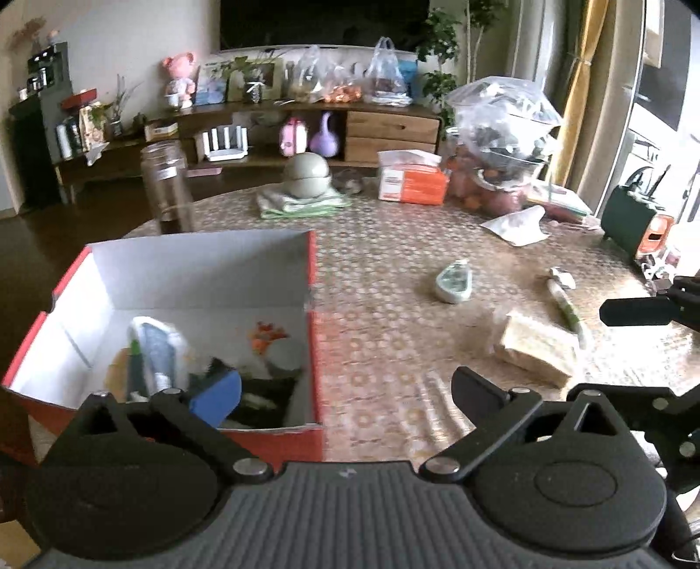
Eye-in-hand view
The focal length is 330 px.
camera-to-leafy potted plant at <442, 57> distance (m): 1.46
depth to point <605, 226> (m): 0.62
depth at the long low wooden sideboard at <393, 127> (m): 1.60
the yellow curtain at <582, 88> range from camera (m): 1.17
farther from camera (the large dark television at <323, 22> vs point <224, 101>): point <224, 101>
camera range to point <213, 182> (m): 1.82
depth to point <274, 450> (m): 0.19
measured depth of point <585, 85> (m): 1.15
